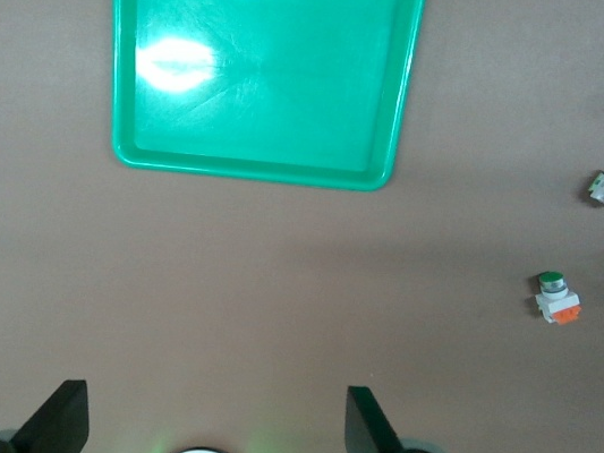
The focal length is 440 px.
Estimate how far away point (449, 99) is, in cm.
51.3
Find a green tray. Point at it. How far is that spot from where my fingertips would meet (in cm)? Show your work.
Where the fingertips would meet: pixel (217, 410), depth ≈ 16.4 cm
Green tray: pixel (255, 73), depth ≈ 51.6 cm
Ahead = object depth - fingertip depth = 51.6 - 16.4 = 35.2 cm
Right of the fingertips ≈ 2.3 cm
Down from the fingertips ≈ -26.5 cm
Distance = √(ahead² + right² + down²) = √(35.2² + 2.3² + (-26.5)²) = 44.1 cm
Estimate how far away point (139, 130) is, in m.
0.543
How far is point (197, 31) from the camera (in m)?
0.504
